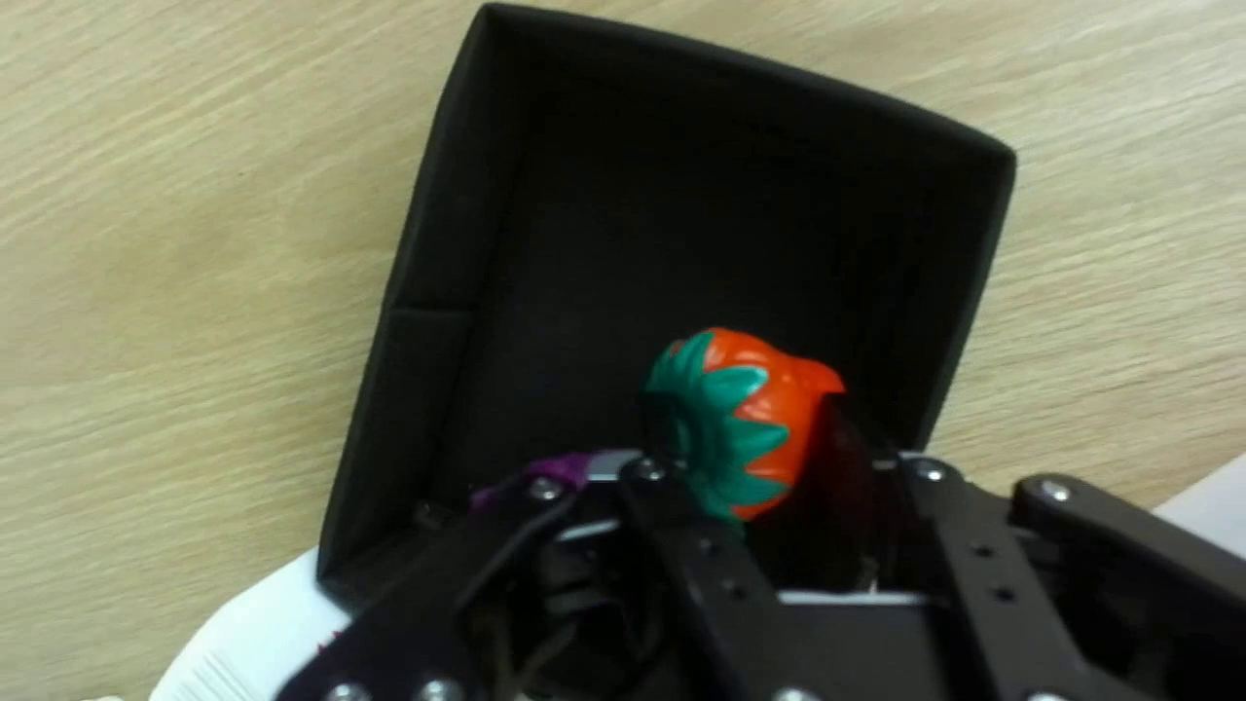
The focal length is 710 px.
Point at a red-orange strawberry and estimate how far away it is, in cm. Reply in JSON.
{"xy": [760, 389], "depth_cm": 15.1}
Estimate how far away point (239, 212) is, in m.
0.26
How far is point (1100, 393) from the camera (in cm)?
22.0
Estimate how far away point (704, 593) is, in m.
0.09
